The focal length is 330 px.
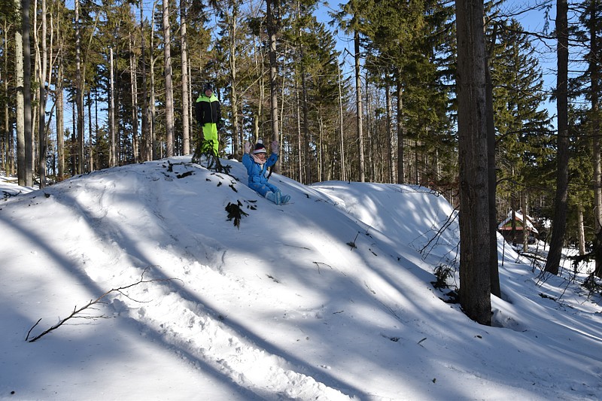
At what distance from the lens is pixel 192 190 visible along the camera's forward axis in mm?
5449

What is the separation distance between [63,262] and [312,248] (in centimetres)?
302

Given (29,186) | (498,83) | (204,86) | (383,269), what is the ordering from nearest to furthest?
(383,269) → (204,86) → (29,186) → (498,83)

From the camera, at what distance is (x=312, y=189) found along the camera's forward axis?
38.1 ft

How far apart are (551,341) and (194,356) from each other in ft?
16.3

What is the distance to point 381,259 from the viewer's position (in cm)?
557

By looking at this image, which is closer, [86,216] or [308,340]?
[308,340]

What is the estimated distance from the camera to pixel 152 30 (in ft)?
70.5

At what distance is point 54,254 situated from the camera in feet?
12.4

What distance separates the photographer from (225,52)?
75.9ft

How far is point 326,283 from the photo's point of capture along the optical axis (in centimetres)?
425

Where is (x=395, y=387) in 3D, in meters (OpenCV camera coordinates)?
(0.80, 1.58, 2.79)

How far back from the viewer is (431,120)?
2031cm

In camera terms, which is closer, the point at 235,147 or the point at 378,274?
the point at 378,274

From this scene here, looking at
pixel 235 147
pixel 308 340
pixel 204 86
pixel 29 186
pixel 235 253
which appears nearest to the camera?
pixel 308 340

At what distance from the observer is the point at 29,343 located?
249 centimetres

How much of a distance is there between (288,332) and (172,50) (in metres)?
28.6

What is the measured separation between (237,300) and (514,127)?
2405 centimetres

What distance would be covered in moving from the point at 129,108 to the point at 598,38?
34879 mm

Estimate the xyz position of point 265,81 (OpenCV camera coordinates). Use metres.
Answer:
(-2.81, -9.36, 25.92)

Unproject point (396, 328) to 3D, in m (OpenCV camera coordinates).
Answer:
(1.11, 1.49, 3.83)

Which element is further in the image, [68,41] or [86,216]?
[68,41]

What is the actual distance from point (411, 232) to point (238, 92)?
1607 cm
